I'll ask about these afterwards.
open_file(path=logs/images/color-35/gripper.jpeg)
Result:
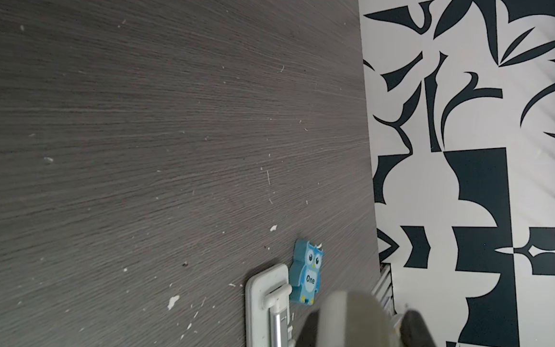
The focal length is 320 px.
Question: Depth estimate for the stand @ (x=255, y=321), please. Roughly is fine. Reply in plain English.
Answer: Approximately 355 millimetres.

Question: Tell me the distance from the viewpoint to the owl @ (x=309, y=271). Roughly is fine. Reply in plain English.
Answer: Somewhere near 433 millimetres.

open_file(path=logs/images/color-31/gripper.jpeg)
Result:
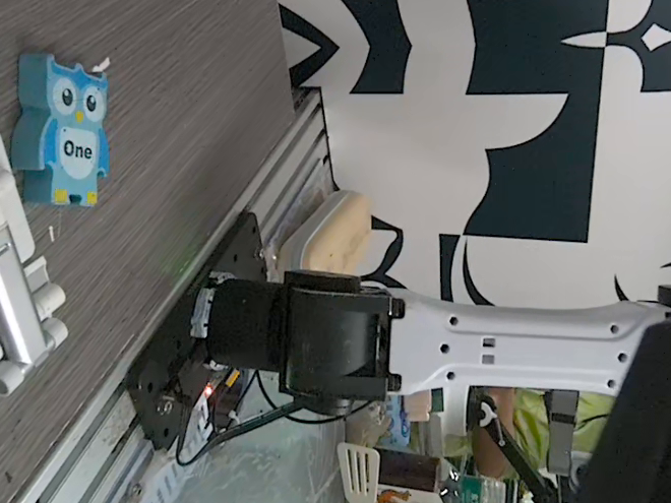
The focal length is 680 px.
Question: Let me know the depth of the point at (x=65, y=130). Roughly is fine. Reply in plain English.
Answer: It's about 341 millimetres away.

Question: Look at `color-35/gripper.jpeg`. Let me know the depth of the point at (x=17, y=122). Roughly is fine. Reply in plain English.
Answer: Roughly 219 millimetres.

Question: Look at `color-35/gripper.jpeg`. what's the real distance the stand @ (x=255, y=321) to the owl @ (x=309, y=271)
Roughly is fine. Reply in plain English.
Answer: That's roughly 103 millimetres.

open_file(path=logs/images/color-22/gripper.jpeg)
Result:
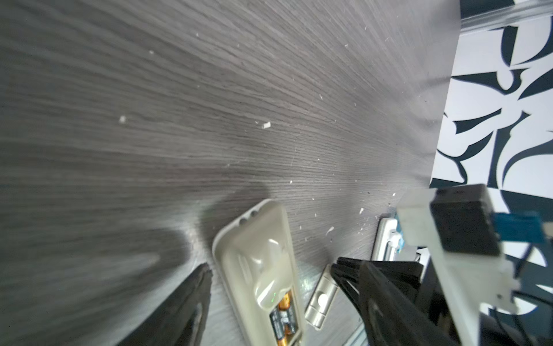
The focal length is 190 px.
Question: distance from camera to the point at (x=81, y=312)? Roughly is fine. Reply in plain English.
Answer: Around 76 millimetres.

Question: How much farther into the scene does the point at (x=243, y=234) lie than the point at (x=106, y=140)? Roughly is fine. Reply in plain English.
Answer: Estimated 32 millimetres.

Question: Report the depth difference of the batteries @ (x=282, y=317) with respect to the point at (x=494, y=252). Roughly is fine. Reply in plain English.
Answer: The batteries @ (x=282, y=317) are farther by 32 millimetres.

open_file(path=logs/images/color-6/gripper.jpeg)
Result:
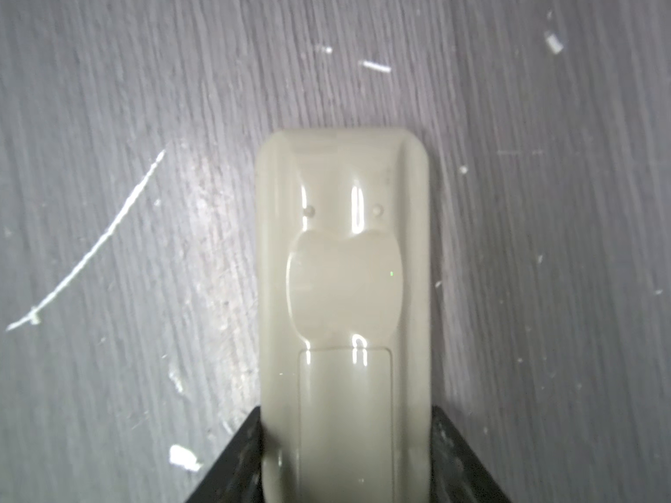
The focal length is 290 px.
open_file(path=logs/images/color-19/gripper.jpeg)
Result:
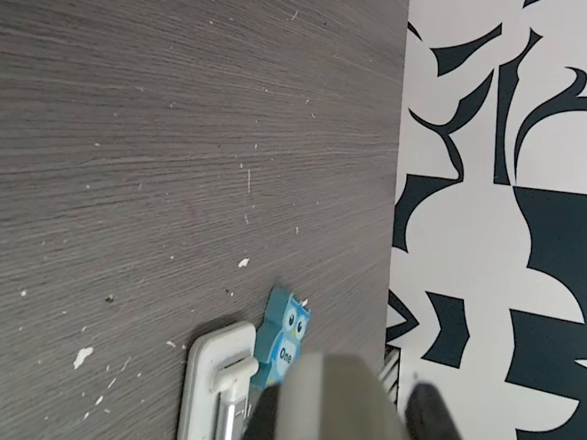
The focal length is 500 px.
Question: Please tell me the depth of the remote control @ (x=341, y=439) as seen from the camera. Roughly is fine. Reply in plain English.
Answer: The remote control @ (x=341, y=439) sits about 75 millimetres away.

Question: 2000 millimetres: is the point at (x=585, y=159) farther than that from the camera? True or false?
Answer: false

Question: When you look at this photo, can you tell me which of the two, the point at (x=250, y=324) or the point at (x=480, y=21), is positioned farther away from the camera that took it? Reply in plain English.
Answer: That's the point at (x=480, y=21).

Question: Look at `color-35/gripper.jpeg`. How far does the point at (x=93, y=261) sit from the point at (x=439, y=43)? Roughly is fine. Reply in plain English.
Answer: roughly 698 millimetres

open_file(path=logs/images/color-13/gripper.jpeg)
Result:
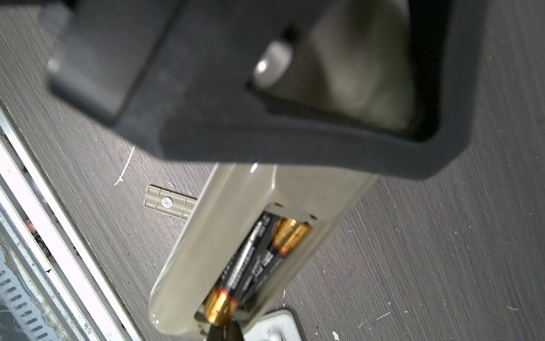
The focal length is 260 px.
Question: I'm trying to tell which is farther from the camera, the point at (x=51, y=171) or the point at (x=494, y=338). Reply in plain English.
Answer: Looks like the point at (x=494, y=338).

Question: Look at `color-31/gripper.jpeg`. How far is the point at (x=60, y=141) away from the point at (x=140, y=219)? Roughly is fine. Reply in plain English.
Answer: Roughly 111 millimetres in a straight line.

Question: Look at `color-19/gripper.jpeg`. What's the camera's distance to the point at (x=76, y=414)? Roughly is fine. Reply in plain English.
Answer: It's about 278 millimetres away.

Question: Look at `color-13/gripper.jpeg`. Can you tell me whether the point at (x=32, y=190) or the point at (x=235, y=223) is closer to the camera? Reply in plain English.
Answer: The point at (x=235, y=223) is nearer.

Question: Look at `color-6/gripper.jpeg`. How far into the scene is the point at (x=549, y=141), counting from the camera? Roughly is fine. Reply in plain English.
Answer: I'd estimate 93 millimetres.

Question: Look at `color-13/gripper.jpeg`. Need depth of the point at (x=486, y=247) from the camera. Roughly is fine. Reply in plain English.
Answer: I'd say 319 millimetres.

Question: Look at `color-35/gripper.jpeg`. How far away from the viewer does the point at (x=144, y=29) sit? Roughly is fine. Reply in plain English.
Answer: Looks like 278 millimetres.

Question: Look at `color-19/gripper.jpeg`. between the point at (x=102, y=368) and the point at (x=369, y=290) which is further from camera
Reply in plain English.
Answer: The point at (x=369, y=290) is further.

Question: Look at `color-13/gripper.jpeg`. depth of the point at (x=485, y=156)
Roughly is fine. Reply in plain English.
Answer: Depth: 299 millimetres.

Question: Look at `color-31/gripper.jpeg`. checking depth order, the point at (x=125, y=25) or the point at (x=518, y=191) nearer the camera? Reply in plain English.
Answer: The point at (x=125, y=25) is in front.

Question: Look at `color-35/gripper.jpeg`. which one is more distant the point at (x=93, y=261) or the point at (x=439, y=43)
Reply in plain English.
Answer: The point at (x=439, y=43), I'd say.

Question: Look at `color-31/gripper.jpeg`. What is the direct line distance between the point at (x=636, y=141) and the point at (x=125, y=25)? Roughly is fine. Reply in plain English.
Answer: Approximately 499 millimetres.

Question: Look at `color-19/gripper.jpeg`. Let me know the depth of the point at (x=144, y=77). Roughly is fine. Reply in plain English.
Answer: Approximately 274 millimetres.

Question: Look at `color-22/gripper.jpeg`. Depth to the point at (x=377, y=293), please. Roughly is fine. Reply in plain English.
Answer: It's about 80 millimetres away.

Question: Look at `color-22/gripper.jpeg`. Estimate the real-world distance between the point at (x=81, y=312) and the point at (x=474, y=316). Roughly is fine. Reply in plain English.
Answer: Estimated: 206 millimetres.

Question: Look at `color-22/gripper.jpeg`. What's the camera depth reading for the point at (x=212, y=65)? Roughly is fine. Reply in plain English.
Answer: 97 millimetres or so.

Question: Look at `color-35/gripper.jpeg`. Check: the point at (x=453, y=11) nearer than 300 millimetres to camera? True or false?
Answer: false

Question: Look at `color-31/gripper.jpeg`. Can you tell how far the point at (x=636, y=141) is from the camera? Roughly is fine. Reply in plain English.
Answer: It's 681 millimetres away.

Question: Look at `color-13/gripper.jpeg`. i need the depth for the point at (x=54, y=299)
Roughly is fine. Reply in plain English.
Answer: Maybe 263 millimetres.

